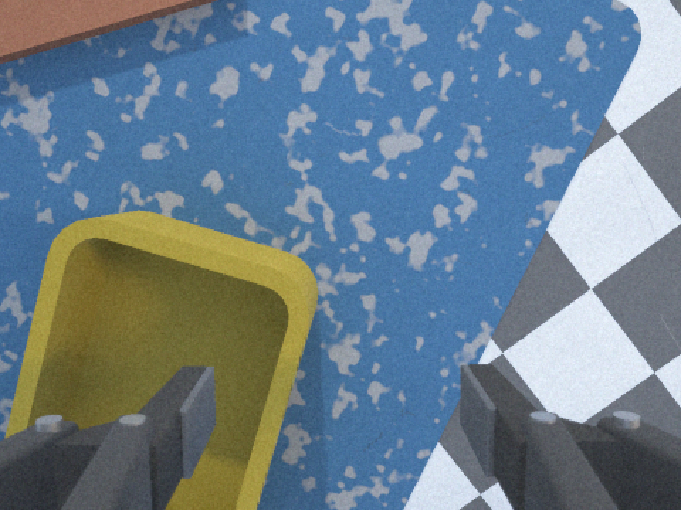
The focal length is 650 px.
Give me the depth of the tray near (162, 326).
0.209 m
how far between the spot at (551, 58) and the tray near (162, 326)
0.148 m
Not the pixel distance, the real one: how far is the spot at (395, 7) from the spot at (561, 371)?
0.127 m
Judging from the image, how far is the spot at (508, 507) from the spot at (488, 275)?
0.079 m
